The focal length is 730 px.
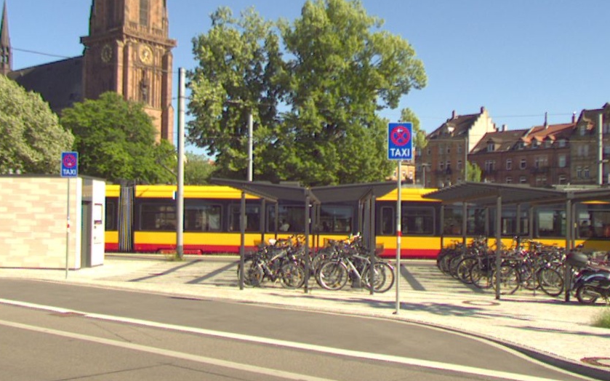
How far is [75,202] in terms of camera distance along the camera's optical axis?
21.7m

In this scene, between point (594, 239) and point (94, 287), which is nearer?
point (94, 287)

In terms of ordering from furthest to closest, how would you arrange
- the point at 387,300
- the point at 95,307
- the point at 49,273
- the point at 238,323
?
the point at 49,273 > the point at 387,300 > the point at 95,307 > the point at 238,323

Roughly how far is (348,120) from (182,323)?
4999cm

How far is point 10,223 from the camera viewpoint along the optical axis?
21.7 meters

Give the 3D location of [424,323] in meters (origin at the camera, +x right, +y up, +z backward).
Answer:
(1.83, -1.99, -11.31)

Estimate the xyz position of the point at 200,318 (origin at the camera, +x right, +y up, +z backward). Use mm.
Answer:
(-1696, -2014, -11592)

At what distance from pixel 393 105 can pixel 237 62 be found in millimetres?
14239

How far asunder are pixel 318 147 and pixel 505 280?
144 ft

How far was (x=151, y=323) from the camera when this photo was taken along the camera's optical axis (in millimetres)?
11153

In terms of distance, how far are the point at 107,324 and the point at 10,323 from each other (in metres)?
1.44

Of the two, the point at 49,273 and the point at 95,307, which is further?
the point at 49,273

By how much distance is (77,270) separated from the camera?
2186cm

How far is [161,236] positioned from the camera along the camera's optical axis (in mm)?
33064

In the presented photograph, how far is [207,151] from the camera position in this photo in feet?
208

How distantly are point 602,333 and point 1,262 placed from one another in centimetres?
1730

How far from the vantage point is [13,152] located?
69573 millimetres

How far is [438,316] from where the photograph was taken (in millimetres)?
12514

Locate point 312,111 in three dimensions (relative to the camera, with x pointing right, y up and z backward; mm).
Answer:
(516, 6037, -57627)

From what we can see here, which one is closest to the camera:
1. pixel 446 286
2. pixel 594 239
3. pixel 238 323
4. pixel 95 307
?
pixel 238 323

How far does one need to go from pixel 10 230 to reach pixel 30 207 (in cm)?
94

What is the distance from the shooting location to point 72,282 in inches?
706

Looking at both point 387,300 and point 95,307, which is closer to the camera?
point 95,307
